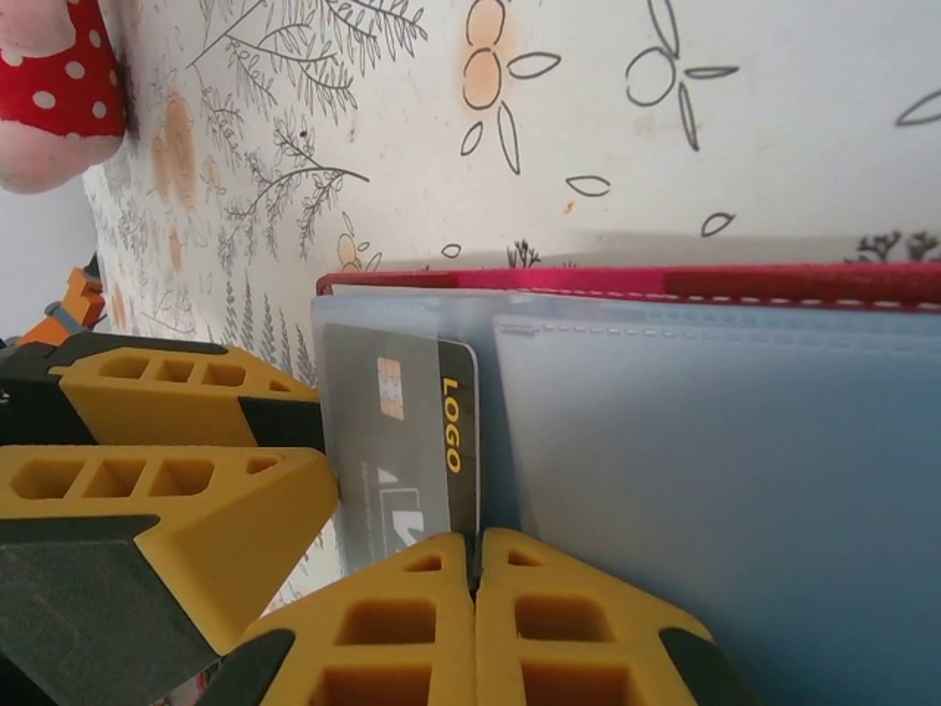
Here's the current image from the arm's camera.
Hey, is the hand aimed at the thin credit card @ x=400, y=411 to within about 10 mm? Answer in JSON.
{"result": false}
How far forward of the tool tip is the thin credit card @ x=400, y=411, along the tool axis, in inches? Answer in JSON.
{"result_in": 0.9}
